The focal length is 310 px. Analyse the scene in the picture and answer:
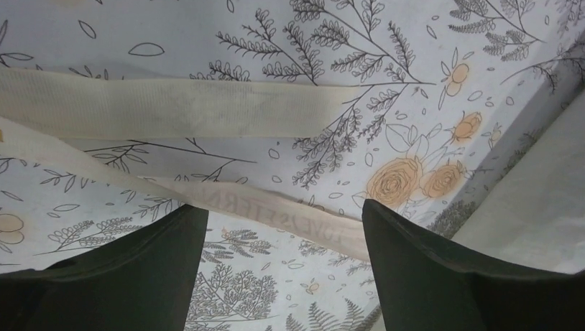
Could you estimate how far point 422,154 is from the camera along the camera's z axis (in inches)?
7.30

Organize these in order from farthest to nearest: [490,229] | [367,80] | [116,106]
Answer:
[490,229] → [367,80] → [116,106]

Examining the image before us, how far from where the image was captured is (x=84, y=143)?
11.7 centimetres

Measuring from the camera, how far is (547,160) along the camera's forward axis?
7.78 inches

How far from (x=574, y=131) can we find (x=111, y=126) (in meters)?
0.253

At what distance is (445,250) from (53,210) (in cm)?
14.8

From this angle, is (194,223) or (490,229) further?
(490,229)

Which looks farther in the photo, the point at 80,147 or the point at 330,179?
the point at 330,179

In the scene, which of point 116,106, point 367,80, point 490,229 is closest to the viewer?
point 116,106

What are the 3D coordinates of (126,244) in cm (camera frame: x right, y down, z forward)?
(-4.8, 2.3, 8.9)

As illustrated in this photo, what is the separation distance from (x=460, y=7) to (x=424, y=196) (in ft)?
0.379

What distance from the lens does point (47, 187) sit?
0.121m

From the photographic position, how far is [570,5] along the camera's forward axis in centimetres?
16.4

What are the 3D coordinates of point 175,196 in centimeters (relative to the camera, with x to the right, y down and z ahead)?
(-5.5, 1.5, 14.4)

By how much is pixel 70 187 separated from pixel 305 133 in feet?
0.338

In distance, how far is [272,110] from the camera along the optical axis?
5.40 inches

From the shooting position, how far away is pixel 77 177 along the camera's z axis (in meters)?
0.123

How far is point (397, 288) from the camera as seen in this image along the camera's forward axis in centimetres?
10.4

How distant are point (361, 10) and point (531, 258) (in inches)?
7.21

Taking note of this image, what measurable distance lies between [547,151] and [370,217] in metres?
0.149

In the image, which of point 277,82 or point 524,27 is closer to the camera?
point 277,82

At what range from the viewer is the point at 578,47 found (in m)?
0.182

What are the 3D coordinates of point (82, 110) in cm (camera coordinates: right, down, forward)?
(-7.6, -2.0, 11.1)
